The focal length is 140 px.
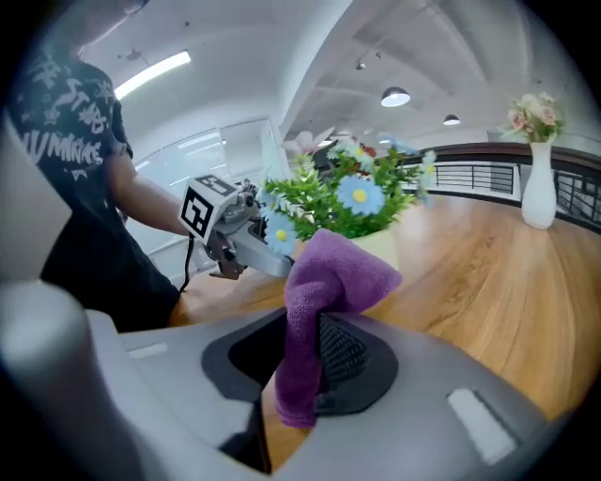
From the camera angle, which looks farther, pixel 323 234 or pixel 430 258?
pixel 430 258

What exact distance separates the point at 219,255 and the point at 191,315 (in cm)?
14.4

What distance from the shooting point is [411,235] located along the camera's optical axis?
0.257m

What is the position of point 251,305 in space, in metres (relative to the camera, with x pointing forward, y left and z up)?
(0.195, 0.078, -0.104)

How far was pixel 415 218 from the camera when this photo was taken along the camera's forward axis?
1.085 ft

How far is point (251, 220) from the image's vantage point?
8.08 inches

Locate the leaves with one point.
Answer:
(353, 202)

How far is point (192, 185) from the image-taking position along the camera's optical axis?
0.477 feet

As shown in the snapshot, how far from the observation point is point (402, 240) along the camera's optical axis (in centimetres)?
25.2

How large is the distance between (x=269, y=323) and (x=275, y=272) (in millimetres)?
91

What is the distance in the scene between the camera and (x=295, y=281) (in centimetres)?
10.7

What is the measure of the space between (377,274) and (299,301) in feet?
0.200

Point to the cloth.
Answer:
[329, 287]

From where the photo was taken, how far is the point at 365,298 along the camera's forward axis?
9.8 cm

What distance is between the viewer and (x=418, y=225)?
0.938ft

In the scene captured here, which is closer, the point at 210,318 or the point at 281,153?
the point at 210,318

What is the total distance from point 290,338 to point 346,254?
75 millimetres

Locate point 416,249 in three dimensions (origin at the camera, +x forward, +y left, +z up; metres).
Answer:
(0.212, -0.201, -0.022)

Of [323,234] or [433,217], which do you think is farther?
[433,217]
